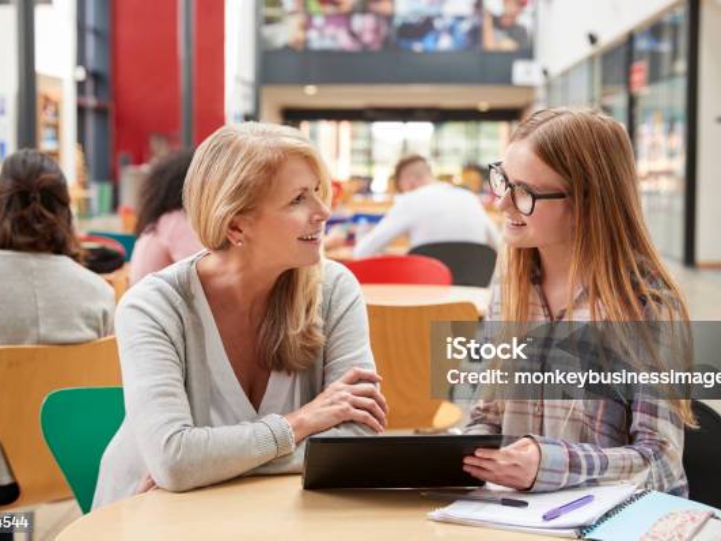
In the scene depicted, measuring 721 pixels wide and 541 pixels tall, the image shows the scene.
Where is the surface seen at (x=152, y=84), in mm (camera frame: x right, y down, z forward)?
(-4004, -3572, 22156)

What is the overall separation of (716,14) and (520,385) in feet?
37.9

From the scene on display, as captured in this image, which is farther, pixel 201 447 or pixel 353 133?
pixel 353 133

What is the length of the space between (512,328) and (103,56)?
68.7 ft

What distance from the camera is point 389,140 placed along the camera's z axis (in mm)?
29128

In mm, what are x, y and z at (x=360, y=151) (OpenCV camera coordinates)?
(0, -3064, 29672)

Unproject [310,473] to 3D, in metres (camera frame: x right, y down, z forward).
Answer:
(-0.08, 0.31, 1.75)

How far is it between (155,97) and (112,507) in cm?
2099

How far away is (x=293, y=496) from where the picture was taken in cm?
176

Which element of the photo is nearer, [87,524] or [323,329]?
[87,524]

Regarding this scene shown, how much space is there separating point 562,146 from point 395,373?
206 centimetres

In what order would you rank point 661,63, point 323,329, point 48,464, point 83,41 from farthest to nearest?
point 83,41 → point 661,63 → point 48,464 → point 323,329

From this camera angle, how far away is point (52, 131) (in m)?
17.1

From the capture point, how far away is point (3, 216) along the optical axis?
121 inches

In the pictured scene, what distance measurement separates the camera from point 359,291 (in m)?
2.28

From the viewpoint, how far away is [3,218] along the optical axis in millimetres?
3070

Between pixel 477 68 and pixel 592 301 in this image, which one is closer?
pixel 592 301

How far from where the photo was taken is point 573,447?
1704 millimetres

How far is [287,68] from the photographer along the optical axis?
23666 millimetres

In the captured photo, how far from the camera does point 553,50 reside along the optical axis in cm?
2297

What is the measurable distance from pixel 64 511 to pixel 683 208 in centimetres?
1017

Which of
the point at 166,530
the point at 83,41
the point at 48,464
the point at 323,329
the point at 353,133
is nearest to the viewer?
the point at 166,530

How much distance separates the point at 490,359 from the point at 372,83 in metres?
22.6
